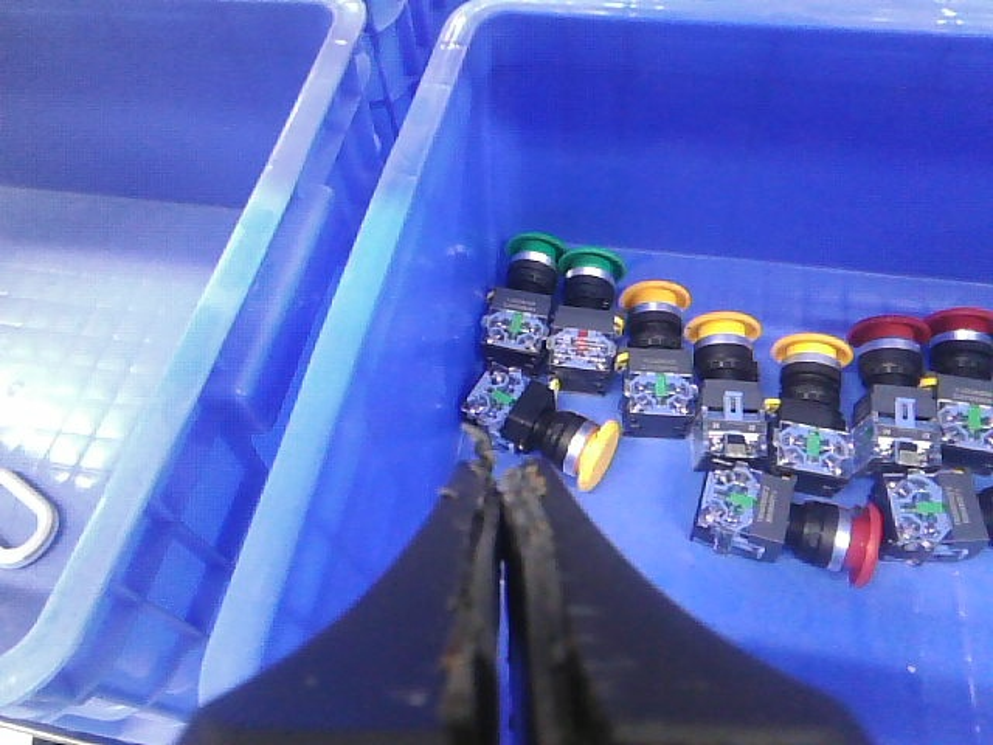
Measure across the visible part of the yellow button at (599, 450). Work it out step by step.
Real size ≈ 3.7 cm
Edges: (579, 486), (617, 420)
Size in pixels = √((617 - 579)² + (486 - 420)²) = 76 px
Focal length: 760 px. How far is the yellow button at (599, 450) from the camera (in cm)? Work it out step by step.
Depth = focal length · real size / size in pixels = 760 · 3.7 / 76 = 37.0 cm
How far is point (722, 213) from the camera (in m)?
0.425
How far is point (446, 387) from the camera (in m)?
0.365
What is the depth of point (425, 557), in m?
0.087
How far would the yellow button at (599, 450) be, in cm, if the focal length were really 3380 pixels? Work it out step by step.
Depth = focal length · real size / size in pixels = 3380 · 3.7 / 76 = 164.6 cm
